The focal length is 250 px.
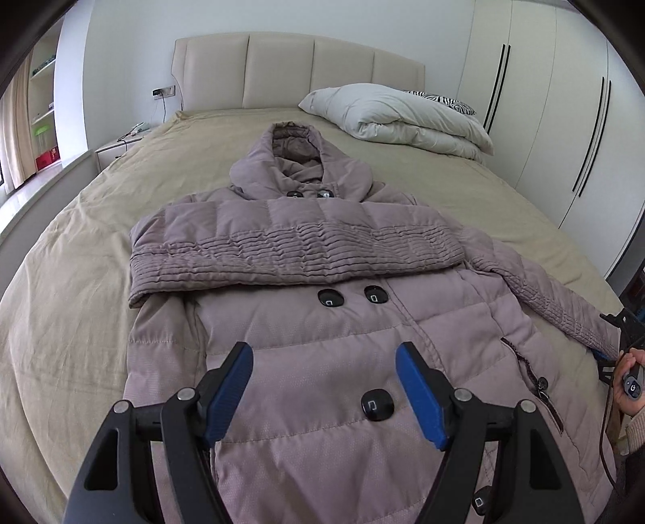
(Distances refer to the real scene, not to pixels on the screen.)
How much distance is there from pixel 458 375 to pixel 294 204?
262mm

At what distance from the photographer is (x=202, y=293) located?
20.6cm

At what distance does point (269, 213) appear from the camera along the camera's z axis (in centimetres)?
28.2

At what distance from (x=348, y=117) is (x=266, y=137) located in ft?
1.976

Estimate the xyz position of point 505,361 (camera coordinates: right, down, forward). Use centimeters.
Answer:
(19.0, 8.5, 19.6)

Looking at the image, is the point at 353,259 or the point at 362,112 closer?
the point at 353,259

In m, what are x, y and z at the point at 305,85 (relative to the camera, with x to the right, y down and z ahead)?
(-0.108, -1.224, 1.203)

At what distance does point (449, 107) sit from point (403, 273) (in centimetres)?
125.1

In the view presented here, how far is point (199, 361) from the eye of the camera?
0.166 m

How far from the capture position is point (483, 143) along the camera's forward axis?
95.5 cm

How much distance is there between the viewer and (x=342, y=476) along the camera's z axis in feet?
0.391

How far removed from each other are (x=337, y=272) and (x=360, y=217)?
105mm

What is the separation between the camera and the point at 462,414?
2.38 inches

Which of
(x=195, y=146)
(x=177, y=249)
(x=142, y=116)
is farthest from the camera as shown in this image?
(x=142, y=116)

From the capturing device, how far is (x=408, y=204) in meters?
0.388

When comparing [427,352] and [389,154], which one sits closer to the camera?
[427,352]

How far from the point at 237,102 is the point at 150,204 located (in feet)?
4.290

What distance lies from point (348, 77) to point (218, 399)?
5.869 feet

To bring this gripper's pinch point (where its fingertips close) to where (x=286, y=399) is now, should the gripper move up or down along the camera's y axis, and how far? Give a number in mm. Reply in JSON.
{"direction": "down", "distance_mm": 48}

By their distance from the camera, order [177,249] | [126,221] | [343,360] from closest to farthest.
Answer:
[343,360], [177,249], [126,221]

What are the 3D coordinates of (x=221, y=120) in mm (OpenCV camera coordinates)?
(-505, -794, 975)

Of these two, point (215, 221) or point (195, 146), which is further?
point (195, 146)

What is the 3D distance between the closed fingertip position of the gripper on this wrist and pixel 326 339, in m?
0.068

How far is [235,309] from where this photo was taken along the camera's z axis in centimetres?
20.2

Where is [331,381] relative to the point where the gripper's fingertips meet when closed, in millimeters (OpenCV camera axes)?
(6, 39, 40)

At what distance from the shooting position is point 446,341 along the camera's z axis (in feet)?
0.691

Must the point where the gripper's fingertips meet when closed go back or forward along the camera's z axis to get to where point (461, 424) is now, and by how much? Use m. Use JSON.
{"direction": "back", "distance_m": 0.075}
